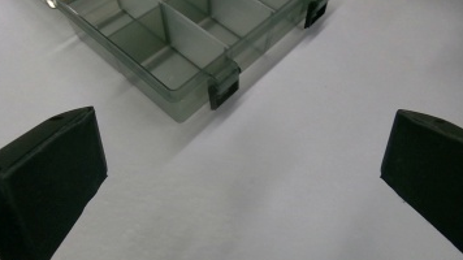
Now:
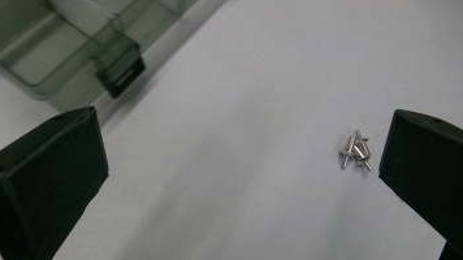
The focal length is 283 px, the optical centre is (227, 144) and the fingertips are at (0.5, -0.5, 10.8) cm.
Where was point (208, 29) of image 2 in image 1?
[285, 64]
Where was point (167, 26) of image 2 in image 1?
[253, 60]
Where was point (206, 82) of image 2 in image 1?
[284, 103]
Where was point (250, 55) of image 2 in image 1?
[319, 85]
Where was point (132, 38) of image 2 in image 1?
[237, 64]
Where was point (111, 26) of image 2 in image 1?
[224, 54]
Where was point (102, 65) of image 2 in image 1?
[216, 81]
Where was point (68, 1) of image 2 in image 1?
[188, 36]
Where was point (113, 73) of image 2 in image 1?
[221, 88]
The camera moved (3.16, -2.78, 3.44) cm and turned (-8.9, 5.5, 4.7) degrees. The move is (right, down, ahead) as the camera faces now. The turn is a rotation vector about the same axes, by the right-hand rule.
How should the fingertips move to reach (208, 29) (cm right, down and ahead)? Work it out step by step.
Same point in image 1: (285, 64)
Lens distortion: small
With the camera's turn undone = (285, 64) rotated by (8.9, -5.5, -4.7) degrees = (251, 12)
Shift in x = 251 - 208 = 43 px
Pixels from centre = 251 - 227 = 24 px
Depth = (focal length * move right - pixels from centre * move ahead) / shift = (283 * 3.16 - 24 * 3.44) / 43 = (894.28 - 82.56) / 43 = 811.72 / 43 = 18.9 cm
Right of the camera = (x - centre x) * depth / focal length = (208 - 227) * 18.9 / 283 = -1.3 cm
Down from the camera = (y - centre y) * depth / focal length = (29 - 144) * 18.9 / 283 = -7.7 cm
Offset = (right, down, depth) - fingertips = (-1.3, -7.7, 18.9) - (0.5, -0.5, 10.8) = (-1.8, -7.2, 8.1) cm
Between the fingers? no
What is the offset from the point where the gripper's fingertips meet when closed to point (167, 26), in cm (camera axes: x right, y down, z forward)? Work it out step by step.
Same point in image 1: (253, 60)
Lens distortion: small
With the camera's turn undone = (253, 60) rotated by (8.9, -5.5, -4.7) degrees = (217, 9)
Shift in x = 217 - 167 = 50 px
Pixels from centre = 217 - 227 = -10 px
Depth = (focal length * move right - pixels from centre * move ahead) / shift = (283 * 3.16 - (-10) * 3.44) / 50 = (894.28 - (-34.4)) / 50 = 928.68 / 50 = 18.6 cm
Right of the camera = (x - centre x) * depth / focal length = (167 - 227) * 18.6 / 283 = -3.9 cm
Down from the camera = (y - centre y) * depth / focal length = (26 - 144) * 18.6 / 283 = -7.8 cm
Offset = (right, down, depth) - fingertips = (-3.9, -7.8, 18.6) - (0.5, -0.5, 10.8) = (-4.4, -7.3, 7.8) cm
Between the fingers? no
